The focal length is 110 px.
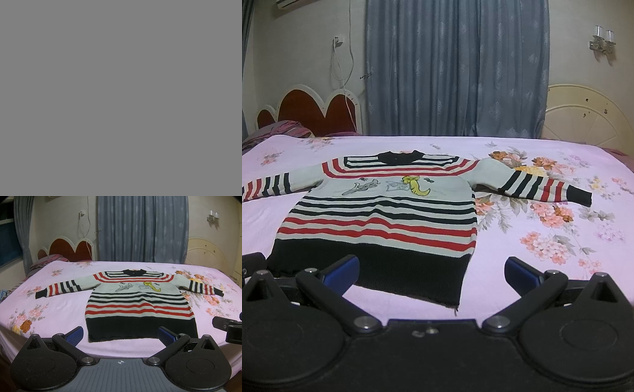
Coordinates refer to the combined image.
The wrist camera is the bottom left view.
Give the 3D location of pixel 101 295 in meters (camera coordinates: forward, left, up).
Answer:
(0.506, 0.089, 0.020)

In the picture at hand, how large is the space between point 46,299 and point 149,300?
0.496 metres

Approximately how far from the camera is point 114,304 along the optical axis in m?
0.451

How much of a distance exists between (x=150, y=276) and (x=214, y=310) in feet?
1.433

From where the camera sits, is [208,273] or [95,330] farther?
[208,273]

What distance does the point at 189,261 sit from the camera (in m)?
1.802

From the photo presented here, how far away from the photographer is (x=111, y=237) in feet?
5.675

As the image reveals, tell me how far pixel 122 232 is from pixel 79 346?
188.9 centimetres

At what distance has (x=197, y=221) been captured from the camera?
4.518 feet

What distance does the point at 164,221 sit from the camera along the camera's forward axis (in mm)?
1467

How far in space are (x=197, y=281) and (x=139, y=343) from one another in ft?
2.127

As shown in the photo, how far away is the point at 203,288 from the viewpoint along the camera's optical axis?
0.567 meters

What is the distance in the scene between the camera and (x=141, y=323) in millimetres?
364

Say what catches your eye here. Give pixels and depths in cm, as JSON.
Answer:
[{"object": "curtains", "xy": [142, 229], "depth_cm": 162.6}]

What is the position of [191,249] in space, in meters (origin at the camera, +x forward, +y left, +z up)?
(1.683, -1.320, 0.959)

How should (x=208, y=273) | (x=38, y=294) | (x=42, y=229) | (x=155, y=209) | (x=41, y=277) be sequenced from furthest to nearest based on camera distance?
(x=42, y=229) → (x=155, y=209) → (x=208, y=273) → (x=41, y=277) → (x=38, y=294)

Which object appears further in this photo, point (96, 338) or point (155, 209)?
point (155, 209)

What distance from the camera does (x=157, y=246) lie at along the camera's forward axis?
1.711 m
